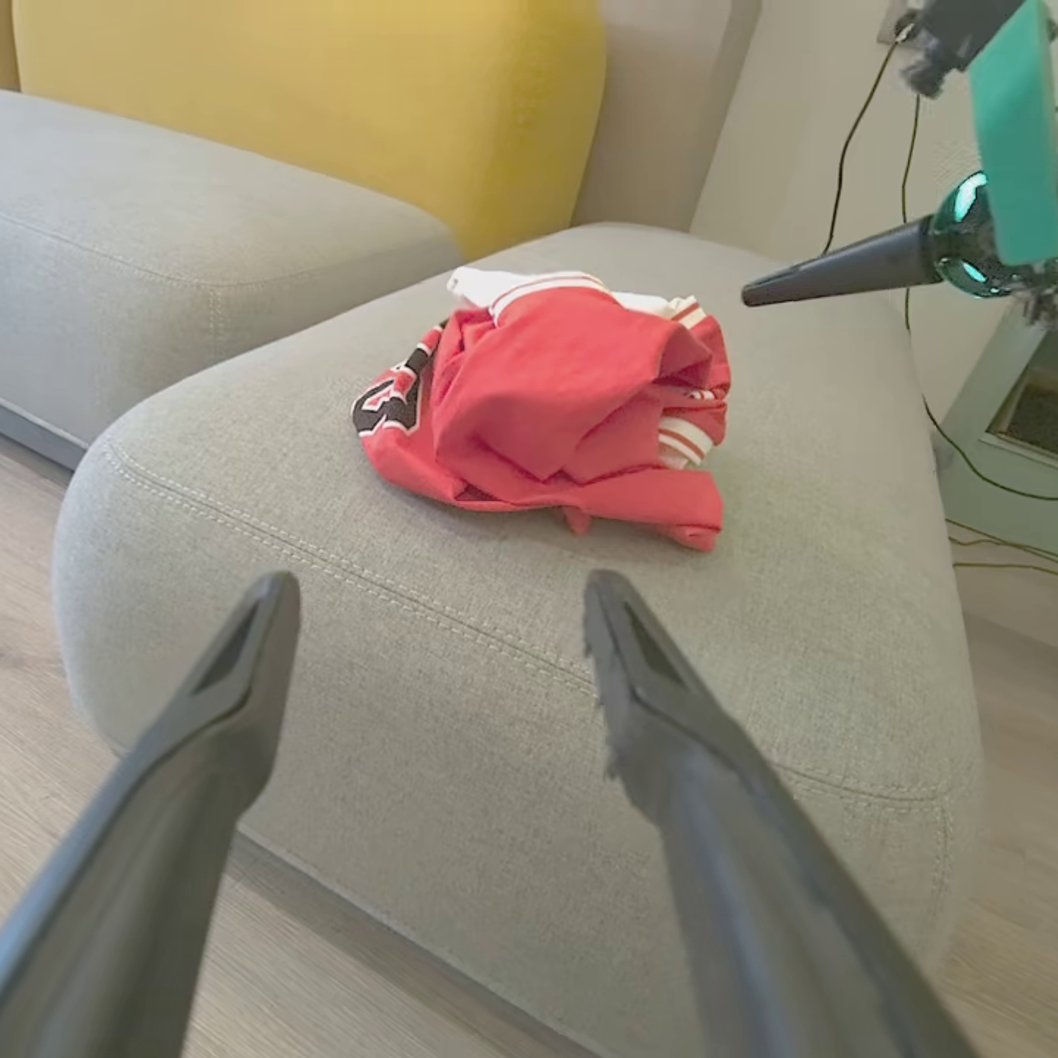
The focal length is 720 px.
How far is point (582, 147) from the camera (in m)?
1.127
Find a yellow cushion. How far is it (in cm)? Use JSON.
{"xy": [422, 97], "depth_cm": 102.9}
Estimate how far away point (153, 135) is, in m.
1.099
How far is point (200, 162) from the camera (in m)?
0.998
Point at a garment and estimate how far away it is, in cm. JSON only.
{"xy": [553, 401], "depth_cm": 32.4}
